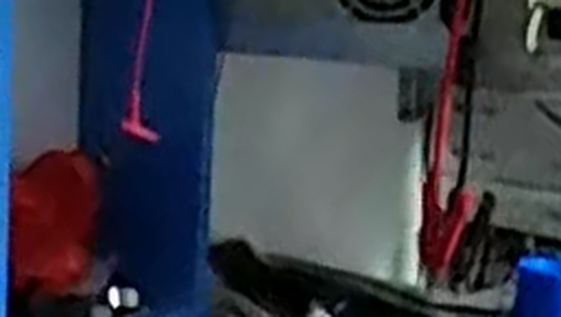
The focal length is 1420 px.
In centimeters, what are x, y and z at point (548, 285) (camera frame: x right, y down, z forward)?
(26.9, 12.7, 142.7)

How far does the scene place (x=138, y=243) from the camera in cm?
125.4

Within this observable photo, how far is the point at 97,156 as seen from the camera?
123.0 centimetres

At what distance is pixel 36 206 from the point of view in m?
1.193

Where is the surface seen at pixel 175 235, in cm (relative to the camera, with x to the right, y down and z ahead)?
(-9.3, 6.8, 126.1)

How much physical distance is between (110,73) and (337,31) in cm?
22.6

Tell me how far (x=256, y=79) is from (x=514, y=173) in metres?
0.386

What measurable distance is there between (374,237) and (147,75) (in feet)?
2.363

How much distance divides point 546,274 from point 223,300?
1.089ft

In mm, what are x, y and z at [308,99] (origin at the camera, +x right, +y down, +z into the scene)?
(35, -72, 1738)

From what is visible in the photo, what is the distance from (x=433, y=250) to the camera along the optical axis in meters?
1.177

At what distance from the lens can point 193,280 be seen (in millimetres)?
1293

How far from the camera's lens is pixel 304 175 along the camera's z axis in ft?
5.838

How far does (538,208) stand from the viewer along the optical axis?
6.173 feet

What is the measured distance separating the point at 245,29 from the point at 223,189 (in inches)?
17.89

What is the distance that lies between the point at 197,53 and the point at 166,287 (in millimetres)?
214

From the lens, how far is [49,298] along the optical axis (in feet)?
3.925

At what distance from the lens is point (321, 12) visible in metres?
1.297
